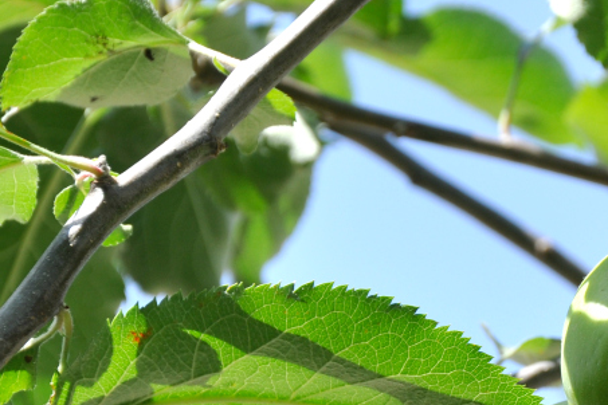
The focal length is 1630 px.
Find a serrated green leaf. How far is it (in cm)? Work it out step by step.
Position in the image: (298, 374)
Edges: (77, 362), (540, 402)
Apparent span = sqrt((540 - 77)^2 + (402 - 362)^2) = 465 px
True span ≈ 9.1 cm
Depth = focal length * true span / apparent span = 1630 * 9.1 / 465 = 31.9 cm
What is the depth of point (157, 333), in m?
0.315
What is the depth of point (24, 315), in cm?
28.2
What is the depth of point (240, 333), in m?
0.316
